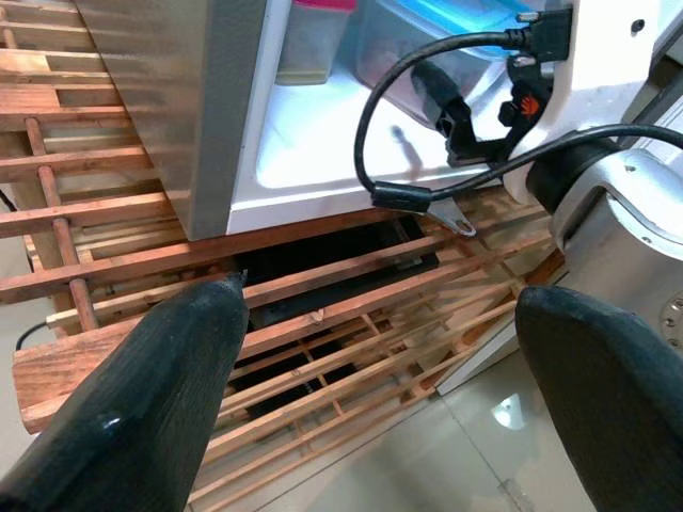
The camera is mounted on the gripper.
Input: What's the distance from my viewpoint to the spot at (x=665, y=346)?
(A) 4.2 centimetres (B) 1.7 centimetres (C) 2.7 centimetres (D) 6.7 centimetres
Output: D
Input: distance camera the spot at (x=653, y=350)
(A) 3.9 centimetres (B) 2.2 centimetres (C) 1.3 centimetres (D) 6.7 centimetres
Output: D
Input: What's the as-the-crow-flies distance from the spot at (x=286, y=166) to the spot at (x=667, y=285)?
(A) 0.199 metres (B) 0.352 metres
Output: A
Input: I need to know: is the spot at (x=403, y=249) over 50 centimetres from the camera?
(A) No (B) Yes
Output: A
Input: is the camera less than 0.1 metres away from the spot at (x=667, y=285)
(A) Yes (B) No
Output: B
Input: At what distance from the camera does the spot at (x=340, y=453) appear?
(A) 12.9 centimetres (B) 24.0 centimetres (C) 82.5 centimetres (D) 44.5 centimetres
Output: C
